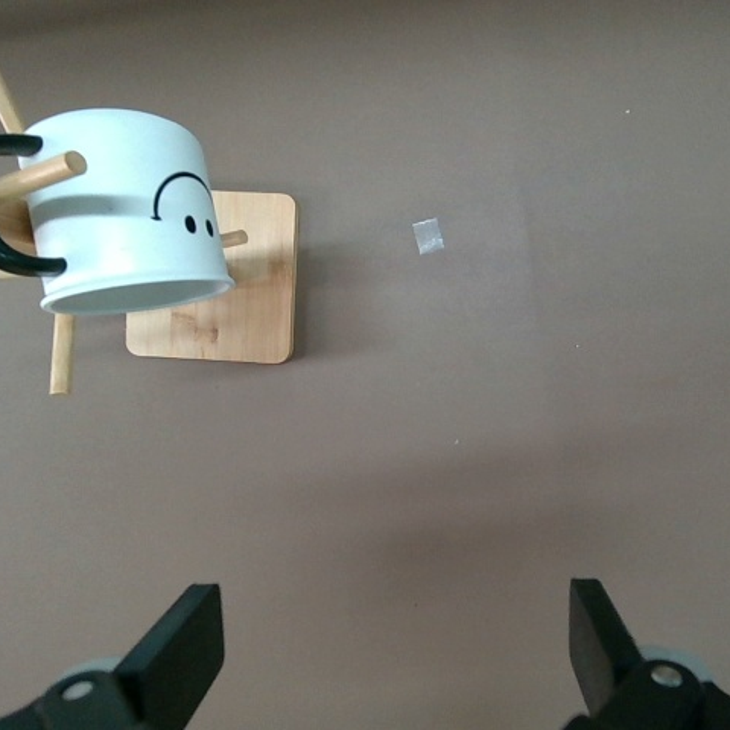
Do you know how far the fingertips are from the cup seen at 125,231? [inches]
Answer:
8.8 inches
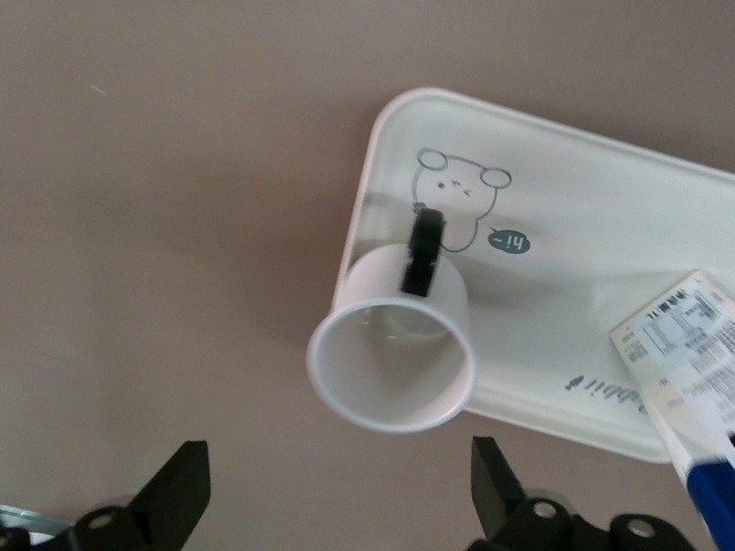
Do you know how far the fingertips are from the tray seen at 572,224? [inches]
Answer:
8.2 inches
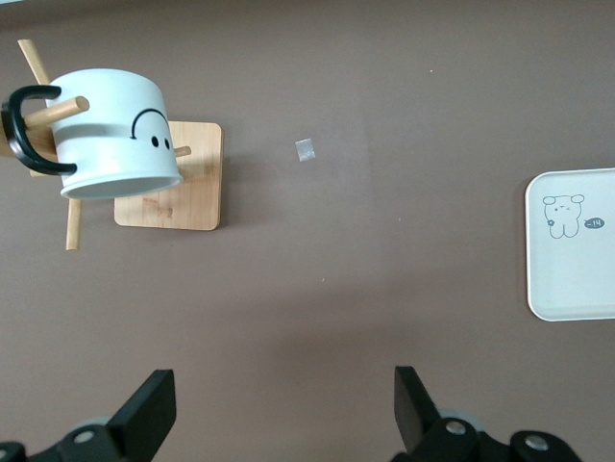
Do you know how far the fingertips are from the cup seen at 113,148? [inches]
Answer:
8.7 inches
